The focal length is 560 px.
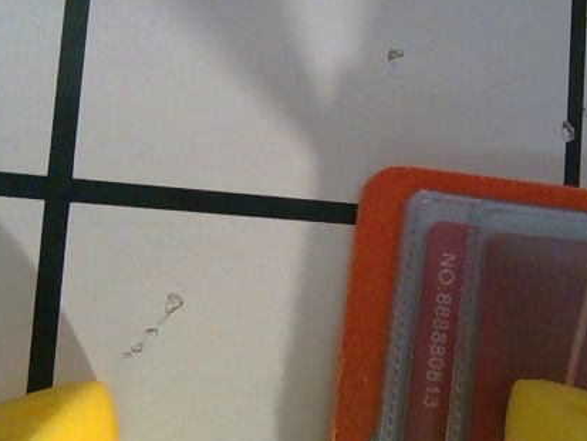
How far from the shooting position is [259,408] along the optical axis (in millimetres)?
101

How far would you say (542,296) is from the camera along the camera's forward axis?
0.337ft

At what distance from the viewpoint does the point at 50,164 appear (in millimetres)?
93

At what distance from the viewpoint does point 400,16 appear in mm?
108

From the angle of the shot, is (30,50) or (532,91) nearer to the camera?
(30,50)

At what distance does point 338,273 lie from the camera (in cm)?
10.5

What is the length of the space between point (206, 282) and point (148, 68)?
3.8cm

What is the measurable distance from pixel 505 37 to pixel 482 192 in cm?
3.5

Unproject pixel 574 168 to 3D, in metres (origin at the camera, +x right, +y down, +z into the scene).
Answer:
(0.059, -0.011, 0.117)

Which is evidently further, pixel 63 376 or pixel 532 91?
pixel 532 91

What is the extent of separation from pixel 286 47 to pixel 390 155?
2.8 centimetres

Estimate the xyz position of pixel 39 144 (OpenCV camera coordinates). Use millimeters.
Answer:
(-42, -13, 93)

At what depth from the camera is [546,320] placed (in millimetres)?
103

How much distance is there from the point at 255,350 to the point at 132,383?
0.021 metres

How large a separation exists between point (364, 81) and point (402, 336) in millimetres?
48

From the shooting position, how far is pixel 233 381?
0.100 metres

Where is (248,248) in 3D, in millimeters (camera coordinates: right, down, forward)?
(-8, 5, 101)

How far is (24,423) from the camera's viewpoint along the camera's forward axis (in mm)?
76

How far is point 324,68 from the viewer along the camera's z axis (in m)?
0.104

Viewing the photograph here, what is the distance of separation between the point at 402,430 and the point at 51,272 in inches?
2.59
